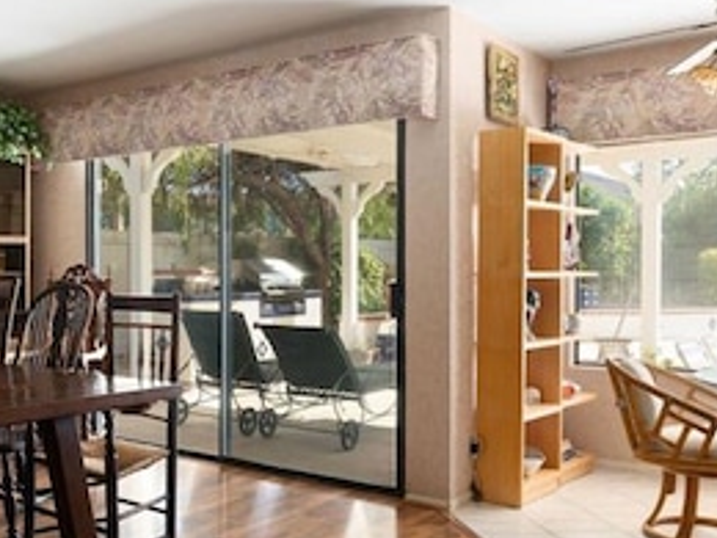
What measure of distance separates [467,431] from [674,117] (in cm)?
214

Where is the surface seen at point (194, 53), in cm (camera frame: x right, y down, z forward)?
(-99, -128, 513)

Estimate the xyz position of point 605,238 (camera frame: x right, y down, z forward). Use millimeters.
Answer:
(1483, -188, 5869)

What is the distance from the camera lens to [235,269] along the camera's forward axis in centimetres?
529

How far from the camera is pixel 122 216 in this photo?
19.3ft

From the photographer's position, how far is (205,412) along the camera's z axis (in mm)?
5442

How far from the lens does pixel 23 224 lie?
231 inches

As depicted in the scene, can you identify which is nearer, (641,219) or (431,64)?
(431,64)

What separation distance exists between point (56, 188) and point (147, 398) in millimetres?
3587

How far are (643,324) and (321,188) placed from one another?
2.19 metres

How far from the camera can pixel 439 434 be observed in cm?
451

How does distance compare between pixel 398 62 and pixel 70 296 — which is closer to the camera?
pixel 70 296

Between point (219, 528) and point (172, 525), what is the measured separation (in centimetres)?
50

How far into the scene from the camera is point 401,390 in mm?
4675

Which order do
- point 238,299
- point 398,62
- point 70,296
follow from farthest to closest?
point 238,299 → point 398,62 → point 70,296

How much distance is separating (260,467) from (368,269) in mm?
1333

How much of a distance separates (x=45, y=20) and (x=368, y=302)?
230 centimetres

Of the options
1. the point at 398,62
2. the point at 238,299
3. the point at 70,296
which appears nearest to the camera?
the point at 70,296

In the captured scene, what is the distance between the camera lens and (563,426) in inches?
223

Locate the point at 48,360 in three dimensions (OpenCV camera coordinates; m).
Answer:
(-1.38, 0.41, 3.70)

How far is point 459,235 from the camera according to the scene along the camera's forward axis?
4590 millimetres

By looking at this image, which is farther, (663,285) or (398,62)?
(663,285)

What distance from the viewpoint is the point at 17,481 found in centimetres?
384
